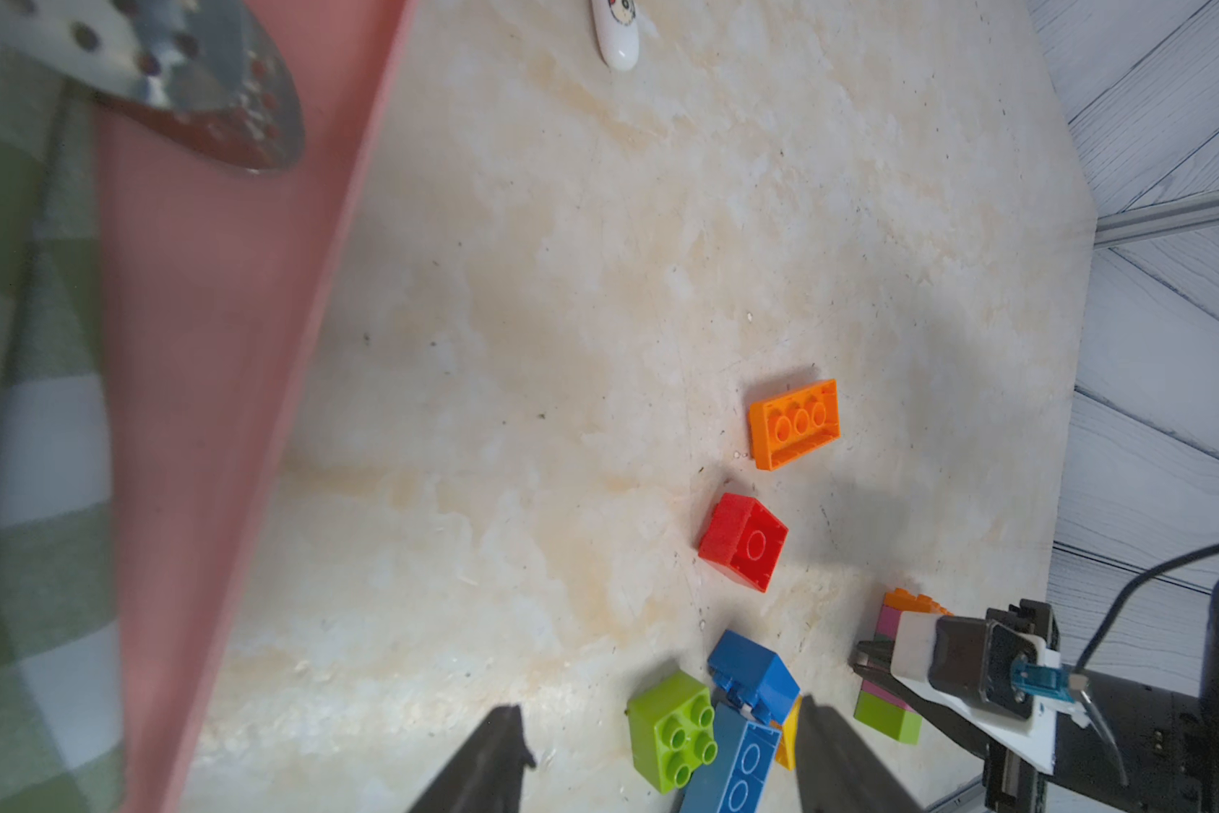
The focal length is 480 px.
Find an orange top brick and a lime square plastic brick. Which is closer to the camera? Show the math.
Orange top brick: at (794, 424), depth ≈ 24.8 cm
Lime square plastic brick: at (668, 713), depth ≈ 19.8 cm
Depths: 19.8 < 24.8
Closer: lime square plastic brick
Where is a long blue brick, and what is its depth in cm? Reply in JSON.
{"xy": [717, 812], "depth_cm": 21.5}
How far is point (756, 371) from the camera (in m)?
0.245
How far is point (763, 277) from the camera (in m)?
0.245
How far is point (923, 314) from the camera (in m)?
0.358
